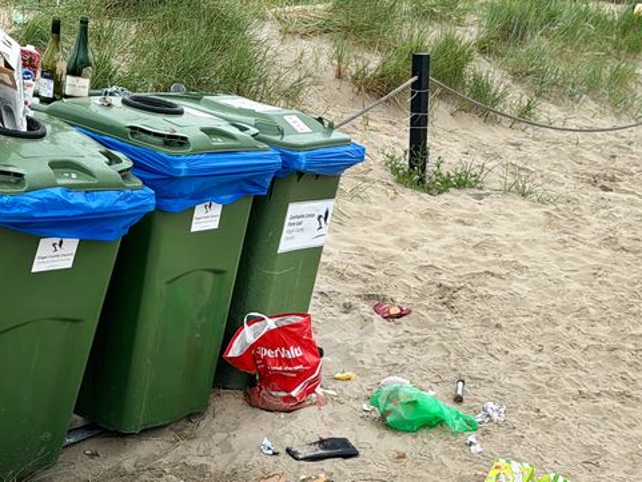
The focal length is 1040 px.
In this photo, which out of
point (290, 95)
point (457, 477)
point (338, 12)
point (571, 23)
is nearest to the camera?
point (457, 477)

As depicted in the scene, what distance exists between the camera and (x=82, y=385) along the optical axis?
4199 millimetres

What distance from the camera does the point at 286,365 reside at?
4447 millimetres

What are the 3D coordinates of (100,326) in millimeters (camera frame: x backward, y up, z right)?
(-4042, -332, -856)

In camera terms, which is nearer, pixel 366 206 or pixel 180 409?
pixel 180 409

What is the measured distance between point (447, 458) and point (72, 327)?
1.62 m

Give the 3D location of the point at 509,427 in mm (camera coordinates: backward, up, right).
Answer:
(-4580, -824, 829)

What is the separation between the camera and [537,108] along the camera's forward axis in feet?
36.8

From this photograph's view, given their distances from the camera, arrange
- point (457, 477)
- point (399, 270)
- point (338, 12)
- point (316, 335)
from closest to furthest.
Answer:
point (457, 477) < point (316, 335) < point (399, 270) < point (338, 12)

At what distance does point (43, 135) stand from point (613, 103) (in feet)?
31.9

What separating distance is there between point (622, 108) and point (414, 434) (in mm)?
8703

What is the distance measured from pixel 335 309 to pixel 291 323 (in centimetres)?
125

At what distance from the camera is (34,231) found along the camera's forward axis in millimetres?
3160

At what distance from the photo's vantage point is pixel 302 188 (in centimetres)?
444

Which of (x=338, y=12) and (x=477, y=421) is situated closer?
(x=477, y=421)

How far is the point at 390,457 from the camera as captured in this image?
4.17 meters

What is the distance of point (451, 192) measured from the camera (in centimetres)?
819

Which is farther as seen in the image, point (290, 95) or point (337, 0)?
point (337, 0)

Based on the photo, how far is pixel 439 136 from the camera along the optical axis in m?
9.58

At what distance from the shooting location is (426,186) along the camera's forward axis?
8100 millimetres

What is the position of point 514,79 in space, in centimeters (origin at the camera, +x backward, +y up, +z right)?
(-1164, 178, 214)

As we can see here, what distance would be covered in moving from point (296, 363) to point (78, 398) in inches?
36.4

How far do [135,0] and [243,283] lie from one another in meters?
5.03
